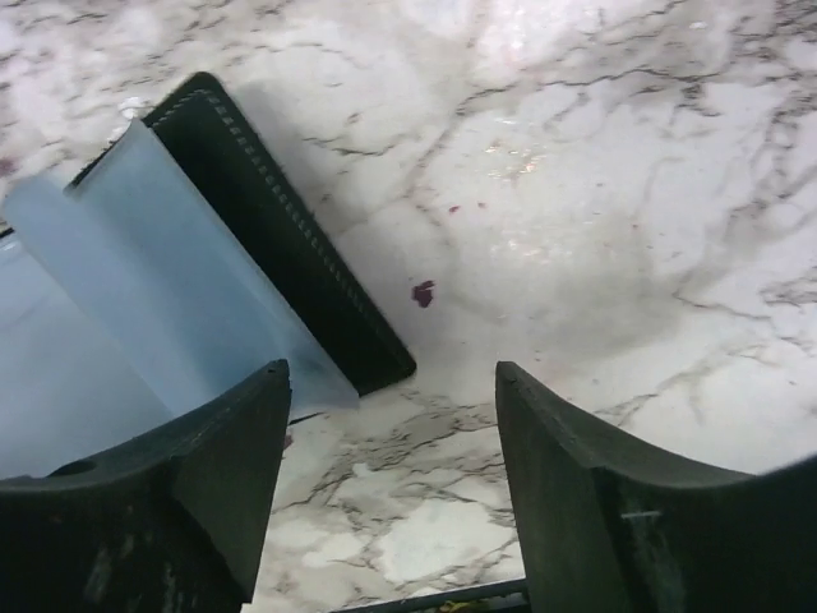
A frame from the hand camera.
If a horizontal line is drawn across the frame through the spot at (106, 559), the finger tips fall above it.
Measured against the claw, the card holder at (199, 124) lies left.
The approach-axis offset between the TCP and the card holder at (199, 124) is 5.0cm.
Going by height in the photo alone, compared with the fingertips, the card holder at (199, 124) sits higher.
